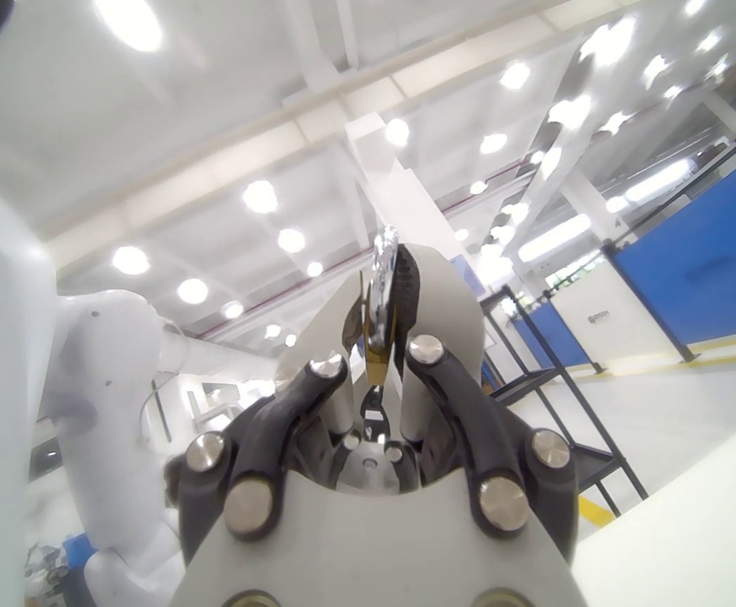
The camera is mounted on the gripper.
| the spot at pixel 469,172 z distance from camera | 445.1 centimetres |
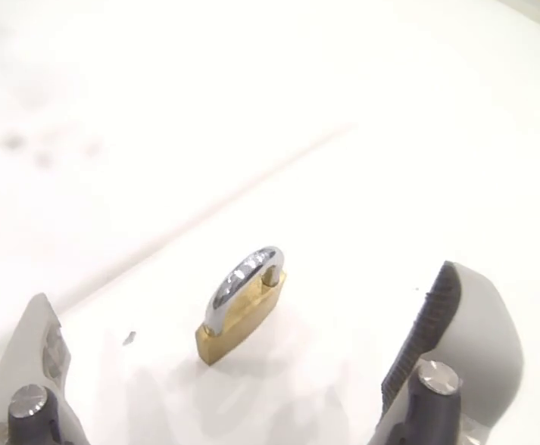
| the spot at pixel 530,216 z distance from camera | 23.0 centimetres |
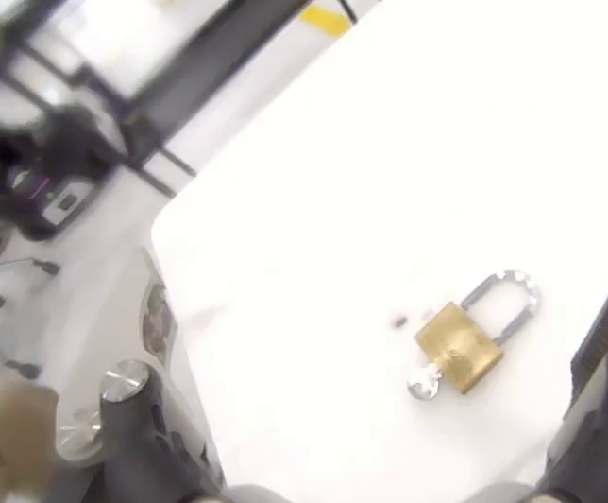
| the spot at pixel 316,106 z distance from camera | 47.6 centimetres |
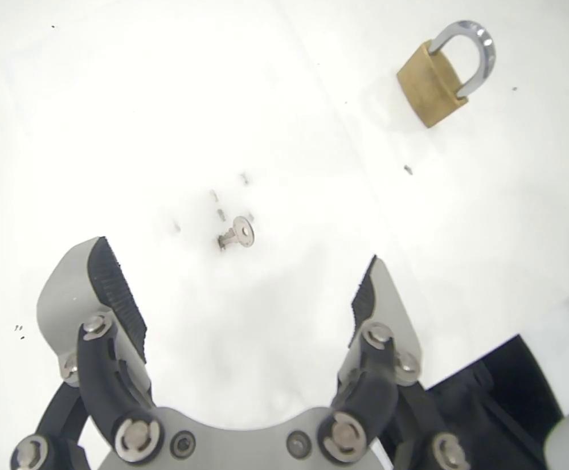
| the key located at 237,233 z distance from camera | 18.8 centimetres |
